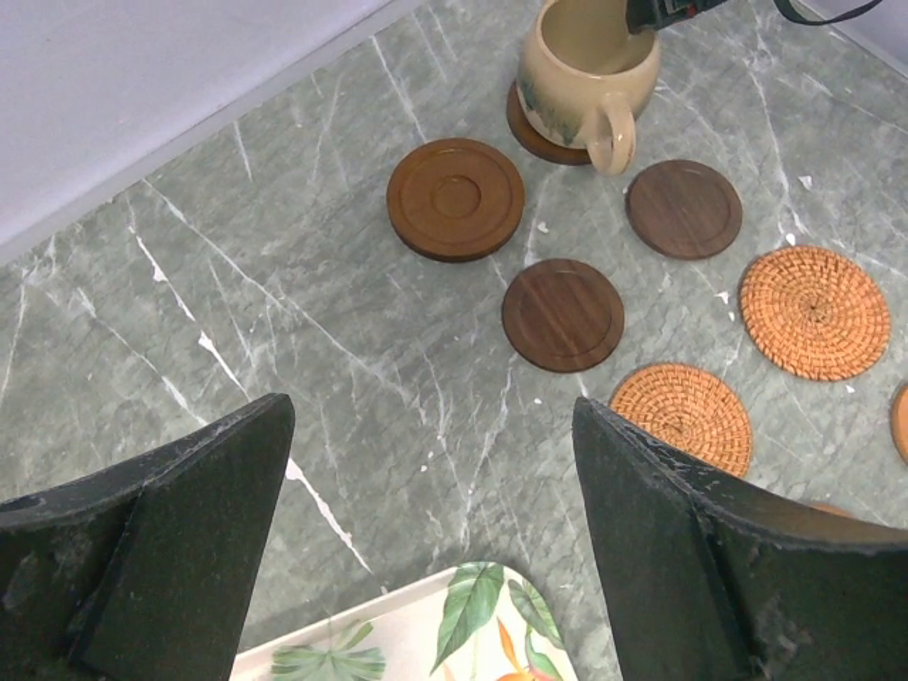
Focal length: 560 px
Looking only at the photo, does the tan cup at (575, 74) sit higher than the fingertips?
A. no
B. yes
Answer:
B.
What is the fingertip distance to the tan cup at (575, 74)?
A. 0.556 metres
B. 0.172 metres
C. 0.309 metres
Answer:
C.
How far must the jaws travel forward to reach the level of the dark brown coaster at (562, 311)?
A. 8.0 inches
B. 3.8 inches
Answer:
A.
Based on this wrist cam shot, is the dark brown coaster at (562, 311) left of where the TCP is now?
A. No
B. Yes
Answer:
A.
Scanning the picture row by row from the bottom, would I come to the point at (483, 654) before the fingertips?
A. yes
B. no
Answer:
A.
